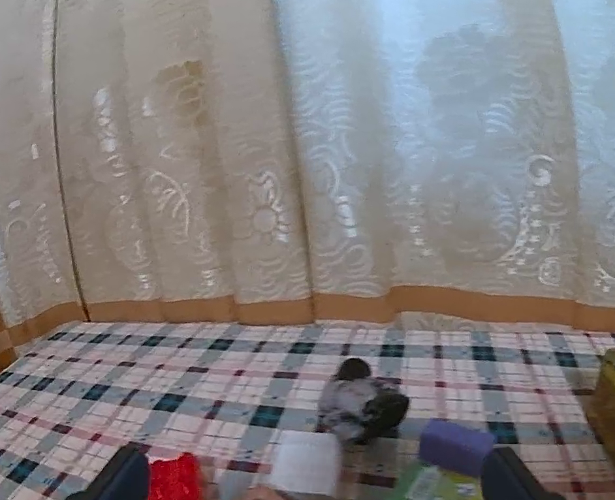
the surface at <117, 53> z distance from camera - 37 centimetres
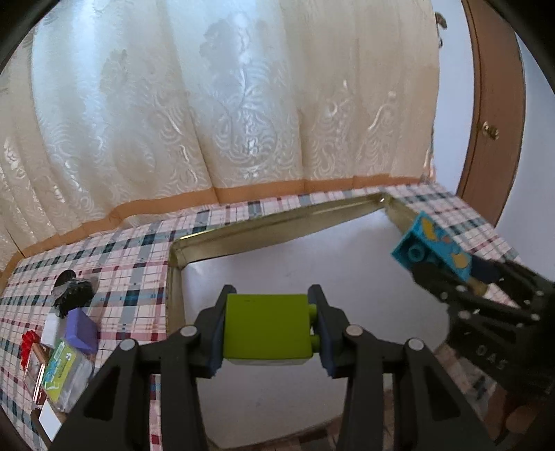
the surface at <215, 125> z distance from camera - 26 centimetres
